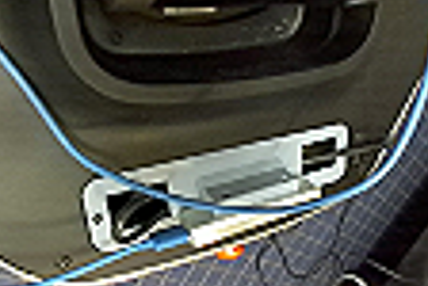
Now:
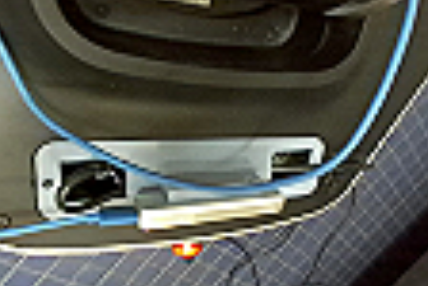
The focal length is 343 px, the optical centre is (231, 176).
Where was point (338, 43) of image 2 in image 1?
[351, 29]
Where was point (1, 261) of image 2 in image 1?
hidden
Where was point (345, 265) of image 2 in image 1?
[367, 228]
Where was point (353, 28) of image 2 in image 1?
[367, 12]
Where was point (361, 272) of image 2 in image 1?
[382, 233]
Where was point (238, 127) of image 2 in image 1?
[265, 129]
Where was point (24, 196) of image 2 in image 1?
[78, 233]
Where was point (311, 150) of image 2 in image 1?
[336, 138]
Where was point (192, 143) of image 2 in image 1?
[224, 153]
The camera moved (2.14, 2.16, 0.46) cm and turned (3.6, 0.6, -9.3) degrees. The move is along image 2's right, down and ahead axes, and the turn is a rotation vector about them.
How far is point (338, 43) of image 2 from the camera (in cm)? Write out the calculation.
Same point in image 1: (351, 29)
Lens distortion: small
Without the rotation = (351, 29) rotated by (-3.6, -0.6, 9.3) degrees = (364, 75)
Shift in y = 75 − 43 = 32 px
Pixels from centre = 75 − 176 = -101 px
Depth = (focal length × move down − pixels from centre × move ahead) / shift = (343 × 2.16 − (-101) × 0.46) / 32 = (740.88 − (-46.46)) / 32 = 787.34 / 32 = 24.6 cm
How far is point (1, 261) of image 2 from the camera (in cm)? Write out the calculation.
Same point in image 1: hidden, so can't triangulate
Depth ≈ 56.4 cm
